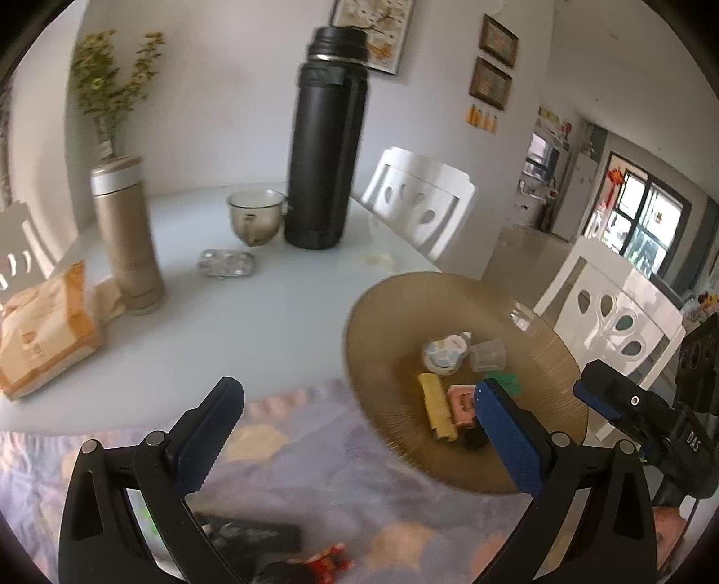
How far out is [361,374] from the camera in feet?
0.766

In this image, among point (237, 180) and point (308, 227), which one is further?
point (237, 180)

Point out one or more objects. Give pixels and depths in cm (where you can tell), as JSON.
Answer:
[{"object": "amber ribbed plate", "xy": [405, 315], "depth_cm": 31.8}, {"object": "black bar", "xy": [252, 535]}, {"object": "blister pack", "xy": [227, 263], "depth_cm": 40.1}, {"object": "glass bowl", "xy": [256, 216]}, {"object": "tall black flask", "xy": [324, 148], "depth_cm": 36.8}, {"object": "orange bag", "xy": [41, 333]}]

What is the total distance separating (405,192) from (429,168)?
10.5 cm

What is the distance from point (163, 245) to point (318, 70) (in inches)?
16.10

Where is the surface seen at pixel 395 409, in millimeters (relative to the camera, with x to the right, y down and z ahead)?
(38, 105, 251)

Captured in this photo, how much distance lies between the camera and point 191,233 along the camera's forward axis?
473mm

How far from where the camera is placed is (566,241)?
4.034 m

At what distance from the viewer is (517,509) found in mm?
172

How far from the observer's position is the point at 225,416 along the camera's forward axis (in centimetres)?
8.9

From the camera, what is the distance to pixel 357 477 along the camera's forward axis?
0.197 meters

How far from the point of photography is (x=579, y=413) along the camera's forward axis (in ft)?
0.640

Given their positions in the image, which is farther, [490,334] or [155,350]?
[490,334]

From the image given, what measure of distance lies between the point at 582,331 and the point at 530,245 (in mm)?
3669

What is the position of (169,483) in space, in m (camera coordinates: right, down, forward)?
(-0.046, 0.046, 0.045)

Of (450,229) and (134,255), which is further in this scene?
(450,229)

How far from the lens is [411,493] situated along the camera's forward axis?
190mm

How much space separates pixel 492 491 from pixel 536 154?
4.698 metres
